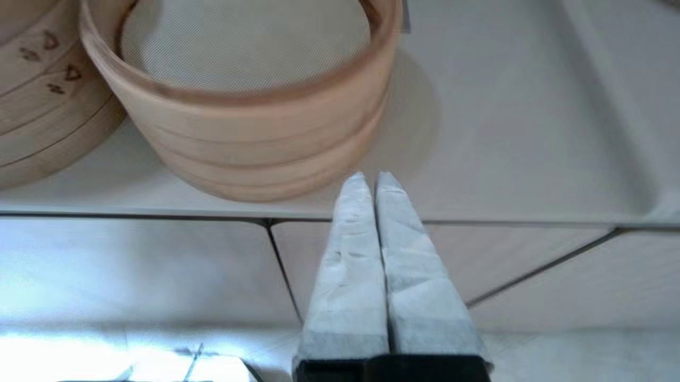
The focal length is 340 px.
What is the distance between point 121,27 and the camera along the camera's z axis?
11.34 inches

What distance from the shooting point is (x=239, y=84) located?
267 millimetres

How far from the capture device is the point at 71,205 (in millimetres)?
304

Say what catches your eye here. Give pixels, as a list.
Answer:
- off-white mesh liner (245, 43)

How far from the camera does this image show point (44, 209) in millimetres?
305

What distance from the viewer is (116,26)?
0.282 m
